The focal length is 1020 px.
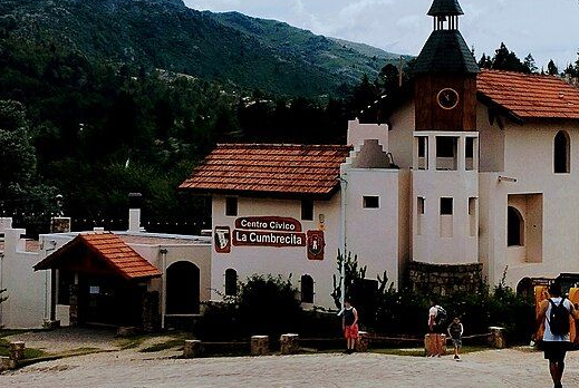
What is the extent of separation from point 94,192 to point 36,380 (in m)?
41.4

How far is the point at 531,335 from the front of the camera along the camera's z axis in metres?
29.8

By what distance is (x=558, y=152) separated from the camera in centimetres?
3659

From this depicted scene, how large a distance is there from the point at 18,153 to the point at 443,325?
3793 centimetres

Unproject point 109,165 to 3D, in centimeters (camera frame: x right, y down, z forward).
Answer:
(-1255, -200, 7189)

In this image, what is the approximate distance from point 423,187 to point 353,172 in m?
2.54

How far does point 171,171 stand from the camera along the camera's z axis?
241ft

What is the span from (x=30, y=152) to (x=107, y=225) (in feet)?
22.2

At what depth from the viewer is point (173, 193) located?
6424 centimetres

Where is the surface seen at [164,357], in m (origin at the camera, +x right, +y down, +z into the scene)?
(-3.71, 4.86, 30.73)

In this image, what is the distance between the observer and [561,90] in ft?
127

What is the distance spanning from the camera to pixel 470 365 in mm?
21758

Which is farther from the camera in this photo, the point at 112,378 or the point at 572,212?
the point at 572,212

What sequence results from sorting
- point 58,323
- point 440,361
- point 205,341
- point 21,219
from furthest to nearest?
point 21,219 → point 58,323 → point 205,341 → point 440,361

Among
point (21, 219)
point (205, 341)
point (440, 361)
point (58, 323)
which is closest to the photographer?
point (440, 361)

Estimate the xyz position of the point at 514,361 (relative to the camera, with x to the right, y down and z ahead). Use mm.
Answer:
(5003, 3728, 22623)

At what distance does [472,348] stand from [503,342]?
1032 mm

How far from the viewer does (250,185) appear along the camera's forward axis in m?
36.9

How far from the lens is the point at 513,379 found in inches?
716

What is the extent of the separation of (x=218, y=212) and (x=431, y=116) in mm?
9203

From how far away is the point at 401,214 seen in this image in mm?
34332

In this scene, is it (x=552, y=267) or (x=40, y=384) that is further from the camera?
(x=552, y=267)
